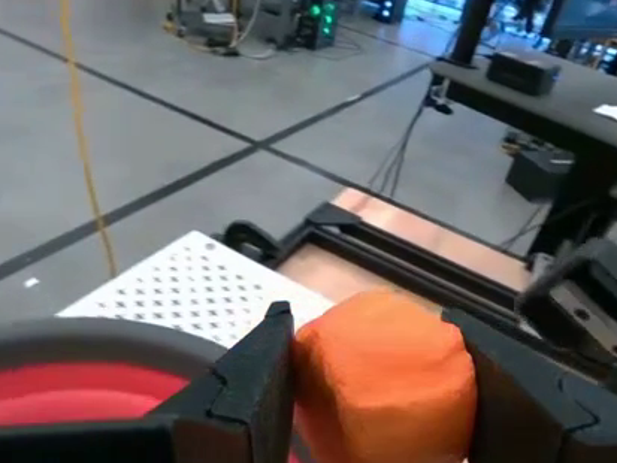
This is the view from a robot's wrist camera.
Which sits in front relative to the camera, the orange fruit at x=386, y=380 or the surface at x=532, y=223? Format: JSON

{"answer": "orange fruit at x=386, y=380"}

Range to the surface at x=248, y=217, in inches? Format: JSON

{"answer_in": 86.1}

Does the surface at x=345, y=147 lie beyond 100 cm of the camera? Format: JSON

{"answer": true}

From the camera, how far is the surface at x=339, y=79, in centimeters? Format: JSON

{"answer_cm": 402.9}

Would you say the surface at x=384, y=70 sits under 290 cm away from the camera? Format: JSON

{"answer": false}

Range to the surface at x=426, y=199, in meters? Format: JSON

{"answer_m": 2.625}

